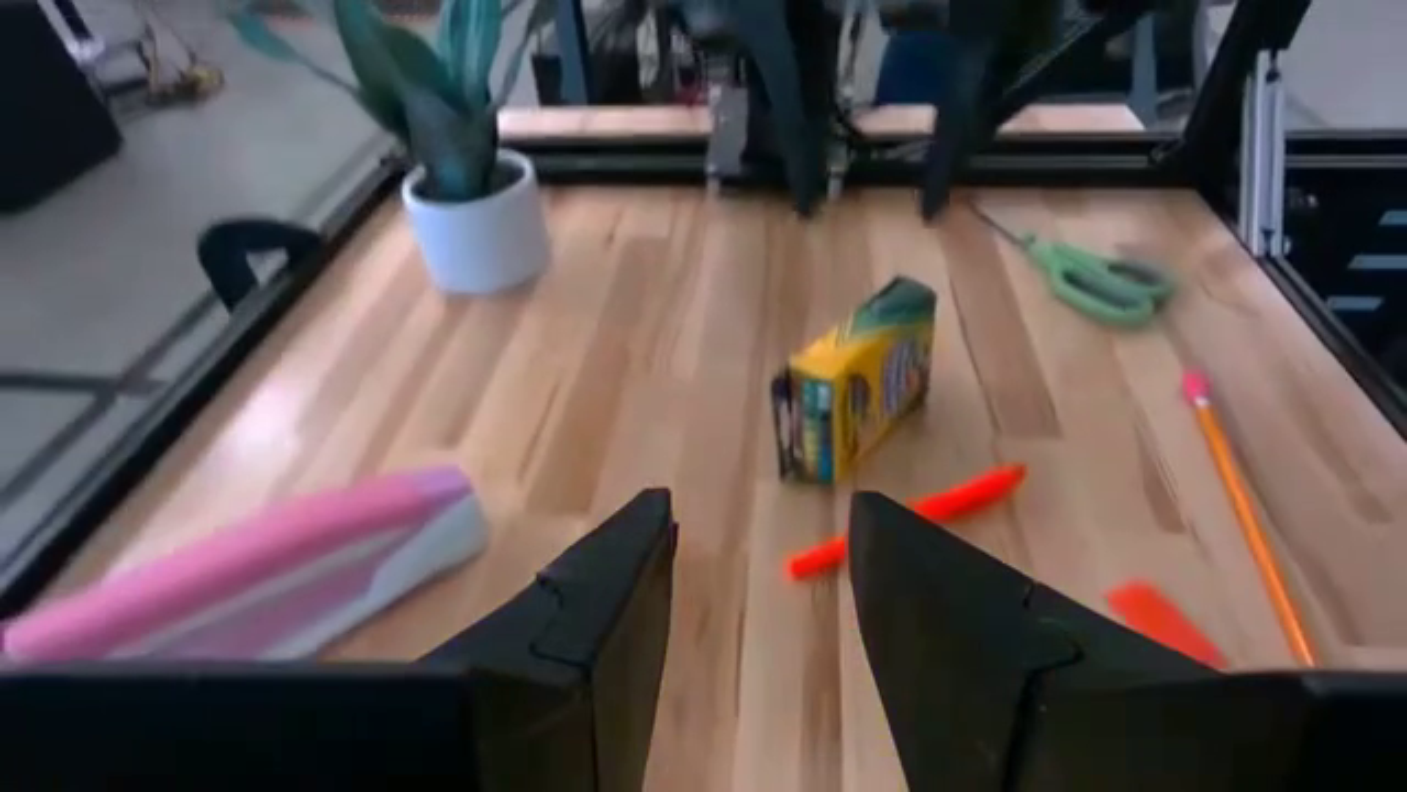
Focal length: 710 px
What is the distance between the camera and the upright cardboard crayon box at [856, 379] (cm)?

37.0

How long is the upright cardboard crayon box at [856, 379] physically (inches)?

5.0

